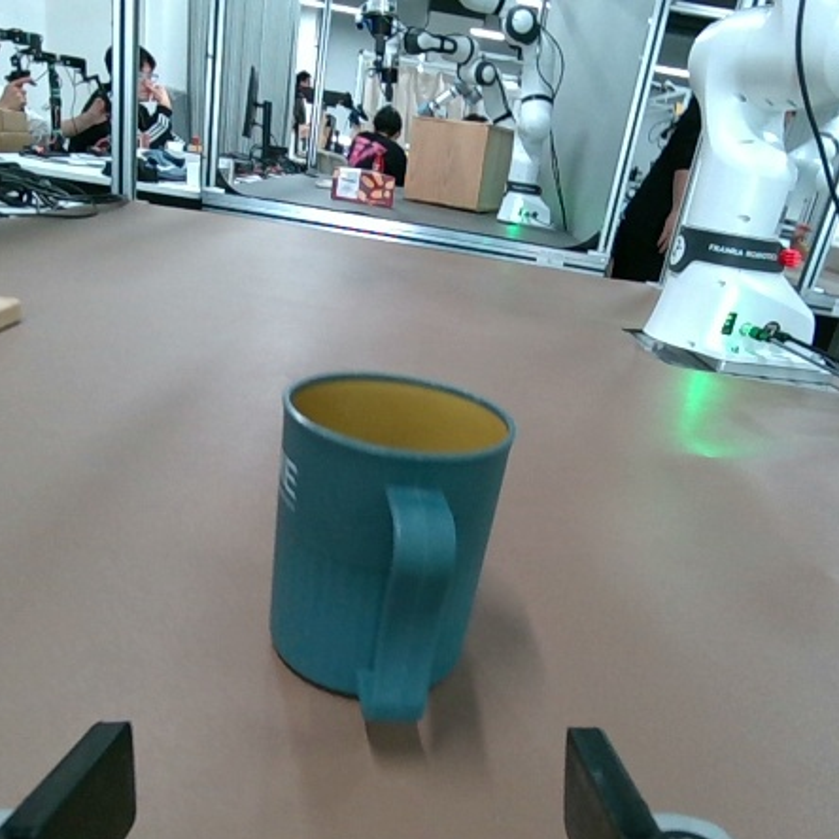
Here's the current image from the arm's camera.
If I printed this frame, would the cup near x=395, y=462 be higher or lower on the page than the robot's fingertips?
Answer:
higher
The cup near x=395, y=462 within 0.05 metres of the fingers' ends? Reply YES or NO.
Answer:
NO
